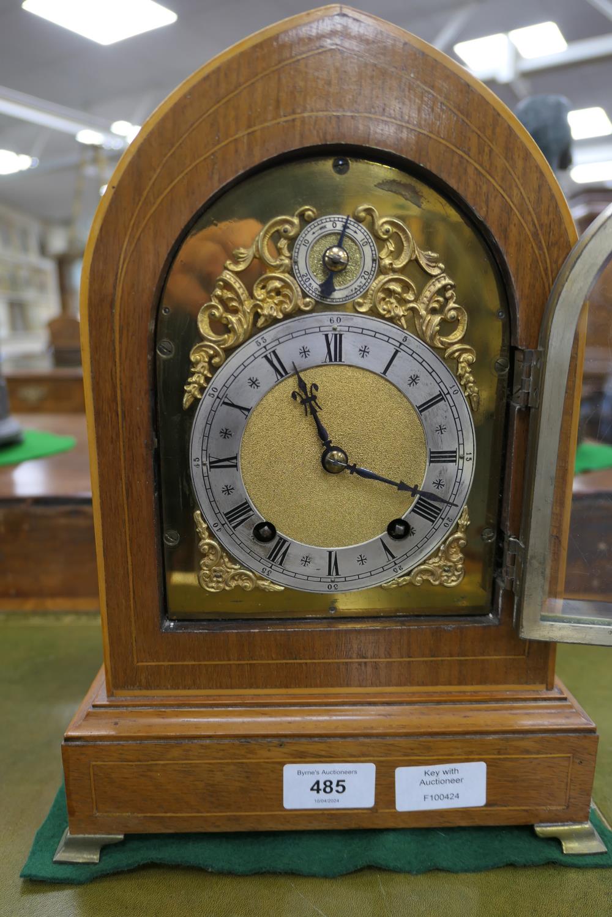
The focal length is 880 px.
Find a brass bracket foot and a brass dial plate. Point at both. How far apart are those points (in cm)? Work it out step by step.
Brass bracket foot: pixel (573, 836), depth: about 46.9 cm
Brass dial plate: pixel (181, 334), depth: about 44.3 cm
Difference in the image plane: about 33.4 cm
Depth difference = 46.9 - 44.3 = 2.6 cm
Straight-line distance = sqrt(difference in the image plane^2 + depth difference^2) = sqrt(33.4^2 + 2.6^2) = 33.5 cm
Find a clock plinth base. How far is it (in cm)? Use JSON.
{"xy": [330, 726], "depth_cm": 46.1}
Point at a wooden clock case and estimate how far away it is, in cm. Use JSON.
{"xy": [306, 674], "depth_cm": 47.6}
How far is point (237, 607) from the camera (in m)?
0.474
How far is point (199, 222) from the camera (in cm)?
43.4
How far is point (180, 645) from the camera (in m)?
0.469
